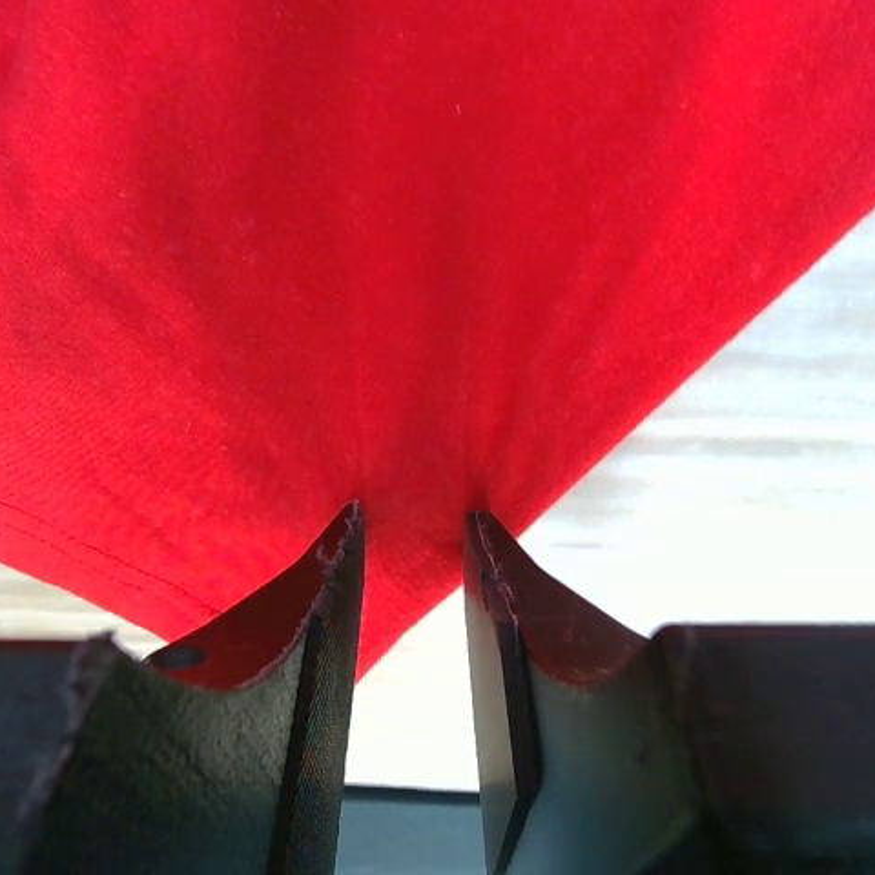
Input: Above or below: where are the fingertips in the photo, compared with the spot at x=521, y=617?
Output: Above.
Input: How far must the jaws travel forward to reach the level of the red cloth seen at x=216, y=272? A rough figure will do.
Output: 21 mm.
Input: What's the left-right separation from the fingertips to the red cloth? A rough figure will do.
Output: Left 35 mm.
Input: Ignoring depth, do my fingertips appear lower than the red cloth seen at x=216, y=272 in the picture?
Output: Yes.
